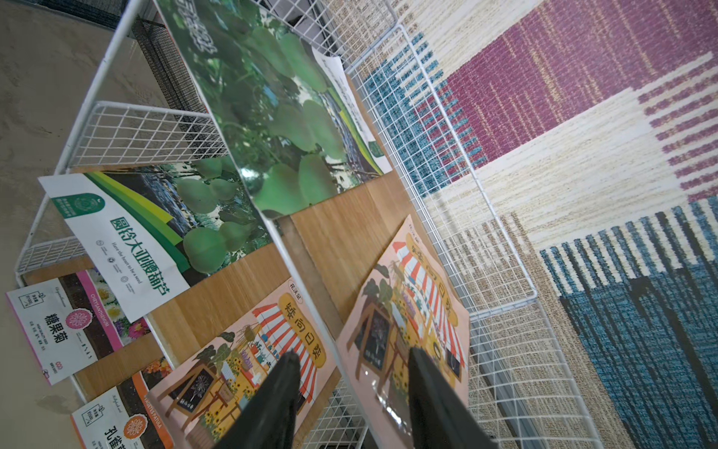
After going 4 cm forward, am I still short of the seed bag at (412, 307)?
Yes.
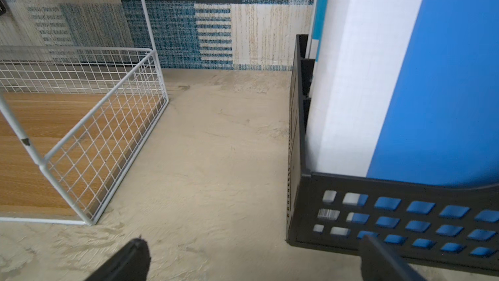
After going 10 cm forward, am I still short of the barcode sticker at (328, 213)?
No.
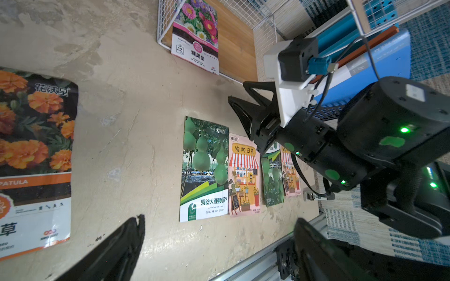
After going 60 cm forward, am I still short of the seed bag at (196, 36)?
No.
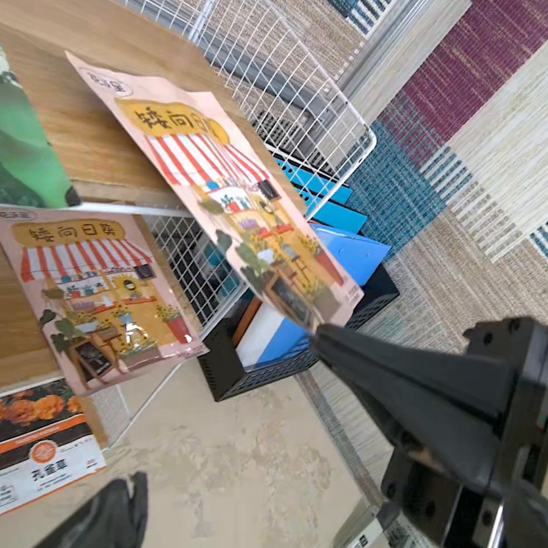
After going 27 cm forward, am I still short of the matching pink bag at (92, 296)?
No.
